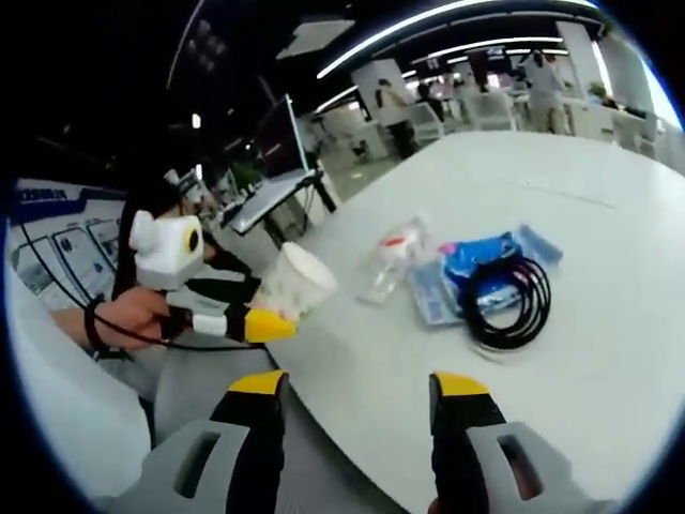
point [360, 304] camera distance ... 34.3 cm
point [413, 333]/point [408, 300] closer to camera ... point [413, 333]
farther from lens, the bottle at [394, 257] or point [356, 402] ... the bottle at [394, 257]
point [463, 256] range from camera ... 27.8 cm
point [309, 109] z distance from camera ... 436.5 cm
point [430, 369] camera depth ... 21.9 cm
